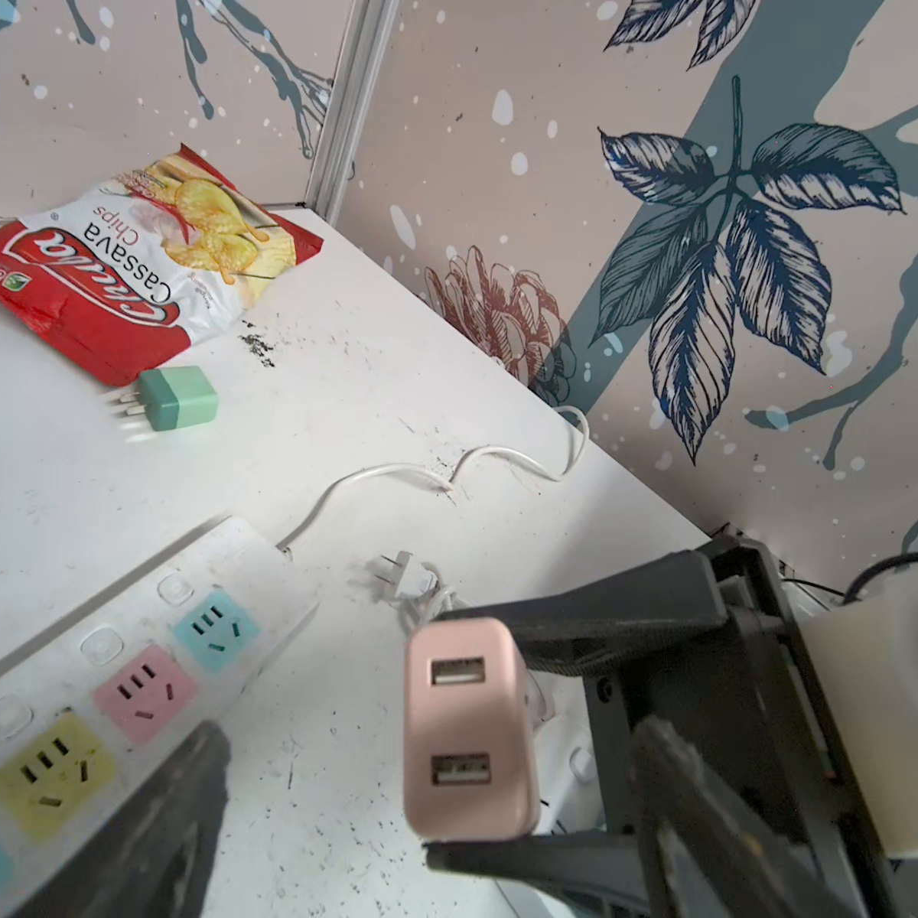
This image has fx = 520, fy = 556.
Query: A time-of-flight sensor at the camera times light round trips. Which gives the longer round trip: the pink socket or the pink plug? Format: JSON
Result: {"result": "the pink socket"}
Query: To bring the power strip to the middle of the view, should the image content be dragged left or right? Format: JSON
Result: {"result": "right"}
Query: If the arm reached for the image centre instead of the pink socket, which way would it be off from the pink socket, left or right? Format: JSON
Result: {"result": "right"}
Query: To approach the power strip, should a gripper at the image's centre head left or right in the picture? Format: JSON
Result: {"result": "left"}
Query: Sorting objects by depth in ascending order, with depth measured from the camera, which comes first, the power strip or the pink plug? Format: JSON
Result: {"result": "the pink plug"}
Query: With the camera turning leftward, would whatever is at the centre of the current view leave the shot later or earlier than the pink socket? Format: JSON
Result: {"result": "earlier"}
